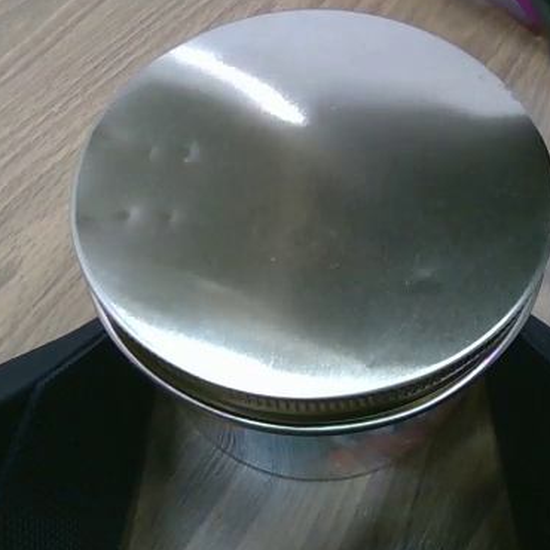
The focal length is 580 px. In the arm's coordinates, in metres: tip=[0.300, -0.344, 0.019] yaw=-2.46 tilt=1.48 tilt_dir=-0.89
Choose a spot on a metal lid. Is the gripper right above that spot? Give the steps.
Metal lid: at (317, 192)
Going straight down, the gripper lands at: (320, 301)
Offset right in the image ≈ 0.000 m
Offset up in the image ≈ -0.010 m (as if seen from straight overhead; perspective puts the point's pixel above the landing spot)
Image right, in the arm's axes = (cos(yaw), sin(yaw)) = (cos(-2.46), sin(-2.46)) = (-0.777, -0.630)
Image up, in the arm's axes = (-sin(yaw), cos(yaw)) = (0.630, -0.777)
Move = offset right · image right + offset up · image up = 0.000 · (-0.777, -0.630) + (-0.010) · (0.630, -0.777) = (-0.006, 0.008) m
New position = tip + move = (0.300, -0.344) + (-0.006, 0.008) = (0.294, -0.336) m
Distance to move = √((-0.006)² + 0.008²) = 0.010 m
Lined up (within 0.02 m)? 0.010 < 0.02, so yes
